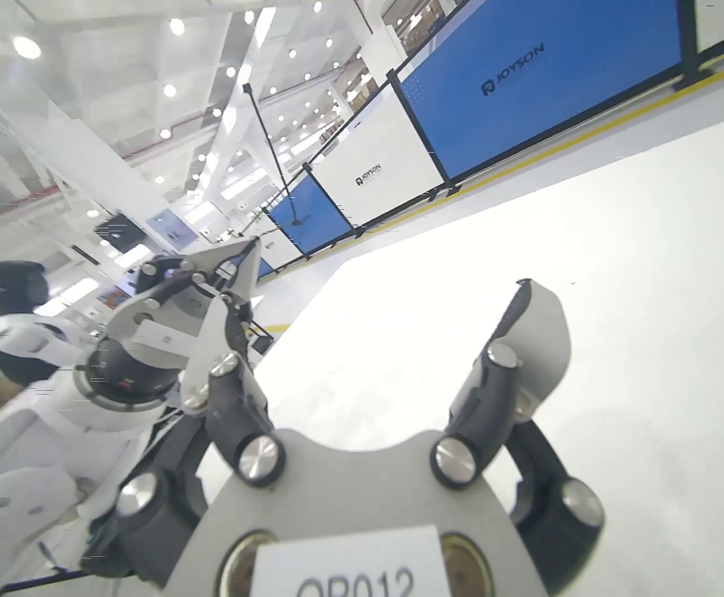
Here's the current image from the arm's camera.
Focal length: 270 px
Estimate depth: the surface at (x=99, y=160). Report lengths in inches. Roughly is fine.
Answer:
167 in.
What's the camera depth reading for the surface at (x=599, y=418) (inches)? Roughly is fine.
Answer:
6 in.
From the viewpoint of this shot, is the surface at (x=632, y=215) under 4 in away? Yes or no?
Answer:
No.
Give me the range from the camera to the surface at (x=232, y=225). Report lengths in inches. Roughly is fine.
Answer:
239 in.
